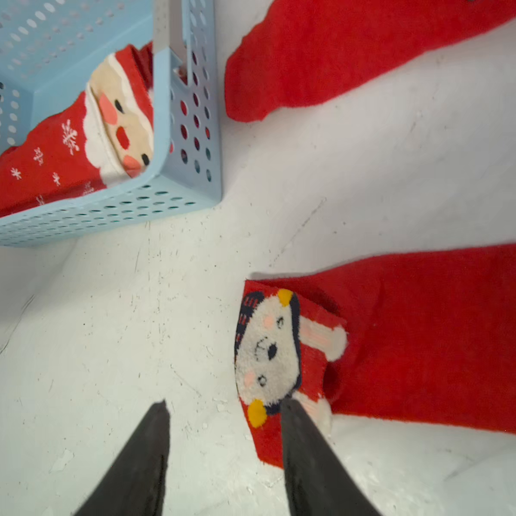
### With columns numbered from the left edge, is the column shift that would bring the blue basket at pixel x=28, y=50 to the centre positive or negative?
positive

### With pixel columns counted from the left edge, is the centre column minus the blue basket at pixel x=28, y=50's column positive or negative?
positive

